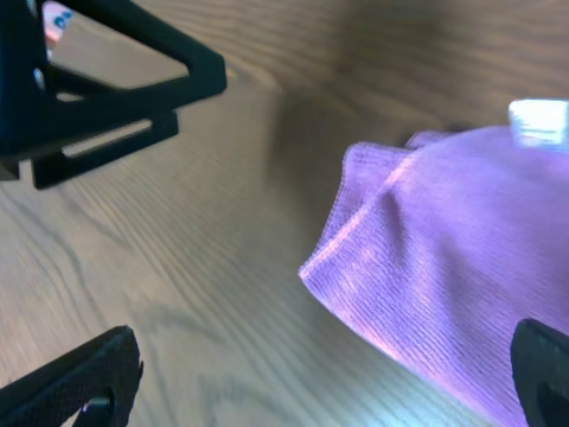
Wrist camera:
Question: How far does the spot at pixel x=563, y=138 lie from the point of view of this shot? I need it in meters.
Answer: Roughly 0.150 meters.

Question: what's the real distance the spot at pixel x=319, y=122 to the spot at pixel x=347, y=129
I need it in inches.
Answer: Roughly 1.0 inches.

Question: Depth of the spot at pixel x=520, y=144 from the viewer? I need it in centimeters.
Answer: Roughly 15.9 centimeters.

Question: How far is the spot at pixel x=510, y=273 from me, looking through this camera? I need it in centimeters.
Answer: Roughly 14.0 centimeters.

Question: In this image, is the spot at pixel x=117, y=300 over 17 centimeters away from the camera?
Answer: Yep.

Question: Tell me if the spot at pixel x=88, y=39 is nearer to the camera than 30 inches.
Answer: Yep.

